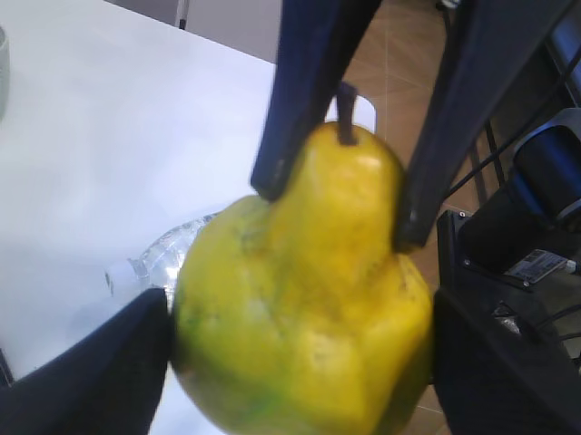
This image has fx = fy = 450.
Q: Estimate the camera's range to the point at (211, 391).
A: About 9.9 cm.
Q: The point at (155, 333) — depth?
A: It's about 10.6 cm away.
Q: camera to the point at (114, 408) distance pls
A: Close to 8.6 cm.
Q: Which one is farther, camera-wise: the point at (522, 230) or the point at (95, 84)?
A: The point at (95, 84), it's more distant.
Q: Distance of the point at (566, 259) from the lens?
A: Looks like 45.4 cm.
